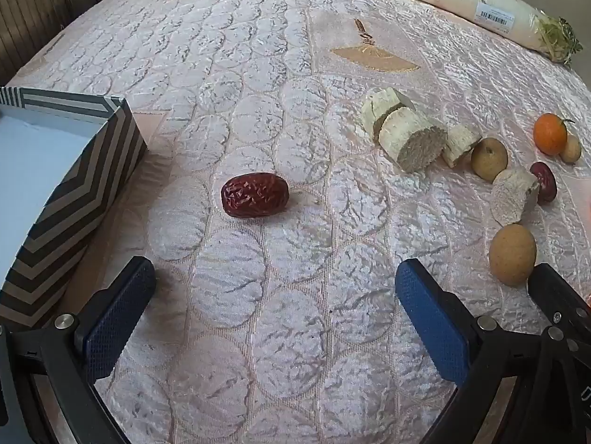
real length of the wrinkled date at x=254, y=195, in mm? Roughly is fine. 29 mm
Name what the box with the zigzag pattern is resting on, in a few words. A pale quilted cloth
What's the length of the vector from the box at x=45, y=177 to the wrinkled date at x=254, y=195, in mm? Roughly is fine. 138 mm
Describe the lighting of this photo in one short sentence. The scene is lit well enough to see the objects clearly, with a soft sheen on the cloth.
Measure the width of the wrinkled date at x=254, y=195 from the image. Measure in mm. Roughly is fine. 19 mm
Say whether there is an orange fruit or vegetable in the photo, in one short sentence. Yes, there is a small round orange one on the right.
